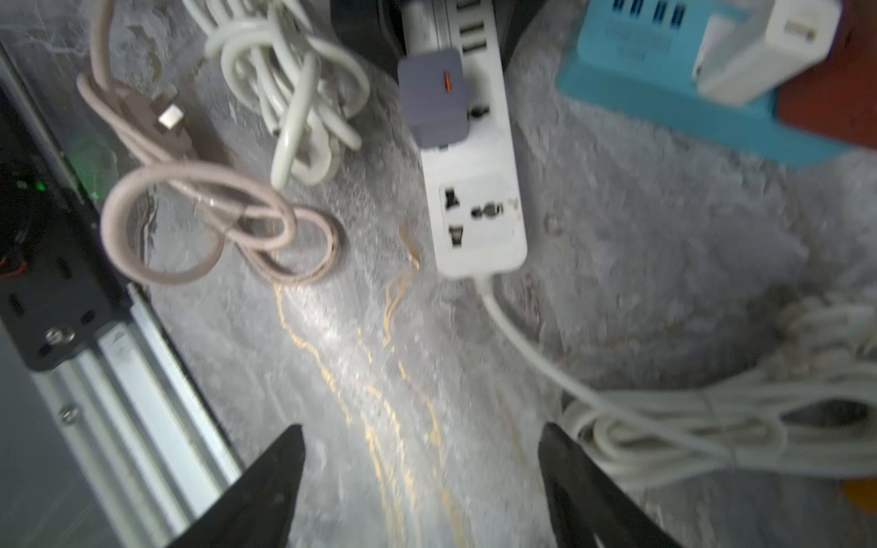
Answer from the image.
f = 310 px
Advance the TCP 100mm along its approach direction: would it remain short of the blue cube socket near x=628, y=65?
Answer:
Yep
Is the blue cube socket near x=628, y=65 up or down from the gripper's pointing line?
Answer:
Up
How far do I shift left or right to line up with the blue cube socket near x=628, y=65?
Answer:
4.3in to the right
